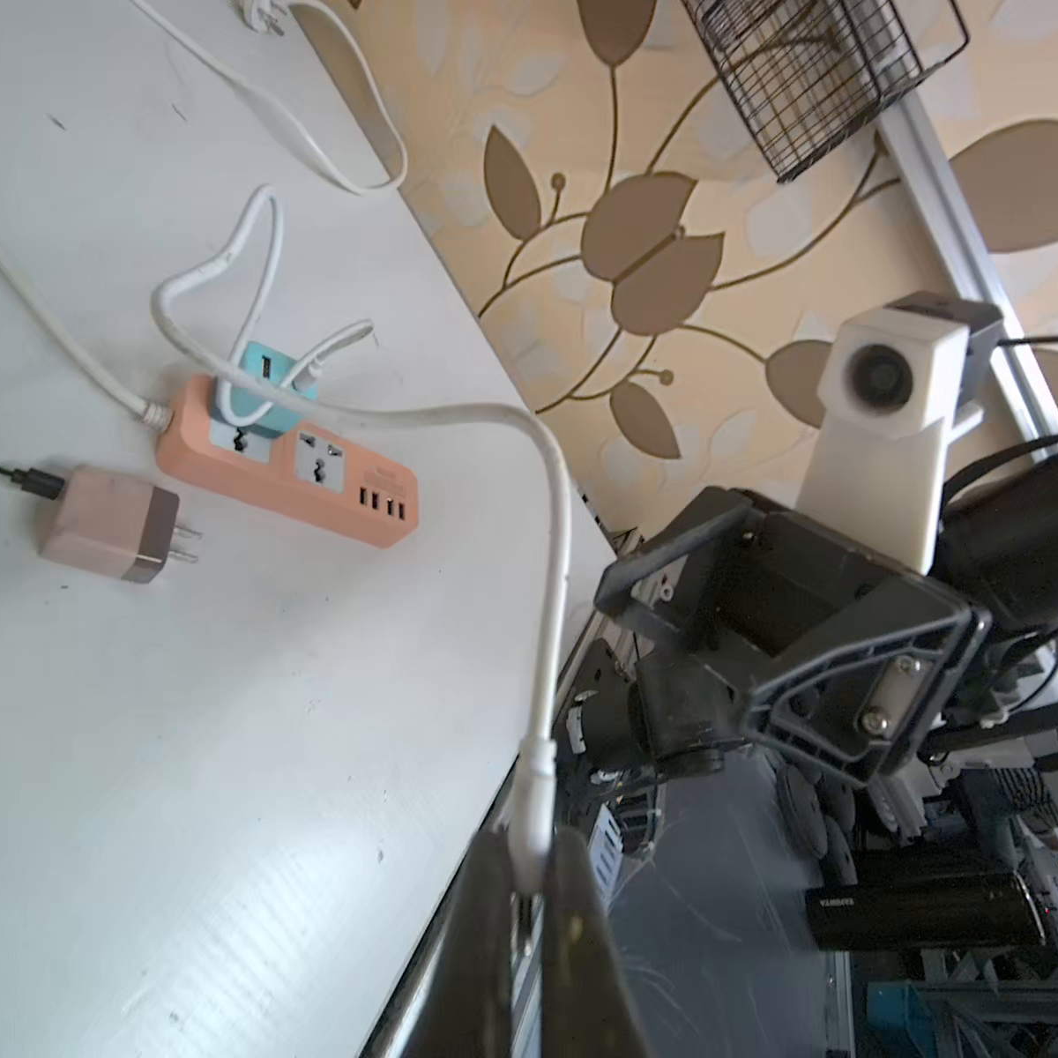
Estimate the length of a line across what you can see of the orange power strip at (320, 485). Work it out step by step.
True span ≈ 15.3 cm
Edge pixels: (173, 418), (414, 528)
Span in pixels = √((414 - 173)² + (528 - 418)²) = 265 px
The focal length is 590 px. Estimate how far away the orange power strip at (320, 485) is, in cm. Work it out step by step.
Depth = focal length · true span / span in pixels = 590 · 15.3 / 265 = 34.1 cm
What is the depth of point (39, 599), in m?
0.26
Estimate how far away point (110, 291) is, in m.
0.34
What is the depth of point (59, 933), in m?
0.23
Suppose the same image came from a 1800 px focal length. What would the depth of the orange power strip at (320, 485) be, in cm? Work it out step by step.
Depth = focal length · true span / span in pixels = 1800 · 15.3 / 265 = 103.9 cm
